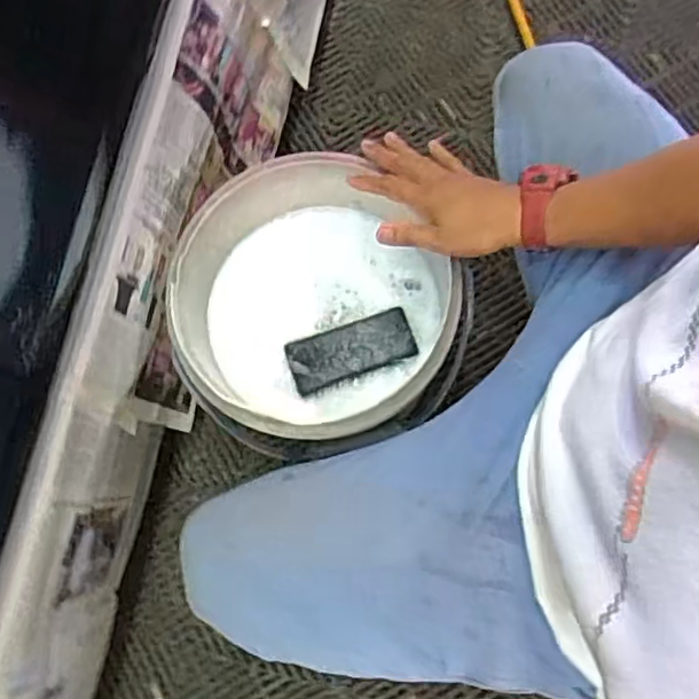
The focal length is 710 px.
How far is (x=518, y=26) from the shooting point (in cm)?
111.7

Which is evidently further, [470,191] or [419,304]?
[419,304]

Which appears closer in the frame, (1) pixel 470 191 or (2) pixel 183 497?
(1) pixel 470 191

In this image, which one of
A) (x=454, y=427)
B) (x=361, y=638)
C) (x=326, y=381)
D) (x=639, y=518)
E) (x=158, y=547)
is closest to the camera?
(x=639, y=518)

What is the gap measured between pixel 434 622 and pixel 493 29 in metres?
0.917

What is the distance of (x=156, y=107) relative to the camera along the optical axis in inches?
27.85

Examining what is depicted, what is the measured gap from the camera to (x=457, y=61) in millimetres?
1113

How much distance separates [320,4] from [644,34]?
1.643ft

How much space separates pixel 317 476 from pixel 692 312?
0.383 meters

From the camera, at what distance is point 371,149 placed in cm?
73.4

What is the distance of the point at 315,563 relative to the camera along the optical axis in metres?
0.608

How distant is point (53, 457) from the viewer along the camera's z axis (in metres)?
0.659

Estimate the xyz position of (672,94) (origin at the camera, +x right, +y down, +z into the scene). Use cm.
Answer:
(48.2, -38.1, 105.8)

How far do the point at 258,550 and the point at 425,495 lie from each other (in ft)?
0.510

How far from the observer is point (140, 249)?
707 millimetres

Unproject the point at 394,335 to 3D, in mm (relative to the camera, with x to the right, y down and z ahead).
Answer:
(50, -16, 789)

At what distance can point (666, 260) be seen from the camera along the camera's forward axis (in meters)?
0.608

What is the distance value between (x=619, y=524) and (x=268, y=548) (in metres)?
0.340

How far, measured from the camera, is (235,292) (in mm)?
830

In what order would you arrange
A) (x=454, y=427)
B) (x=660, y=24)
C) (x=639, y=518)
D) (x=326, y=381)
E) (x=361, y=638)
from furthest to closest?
(x=660, y=24), (x=326, y=381), (x=454, y=427), (x=361, y=638), (x=639, y=518)

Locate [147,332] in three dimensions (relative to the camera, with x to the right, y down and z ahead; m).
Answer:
(-0.216, -0.018, 0.756)

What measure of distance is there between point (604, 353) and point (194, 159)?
1.577 ft

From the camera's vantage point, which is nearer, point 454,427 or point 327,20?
point 454,427
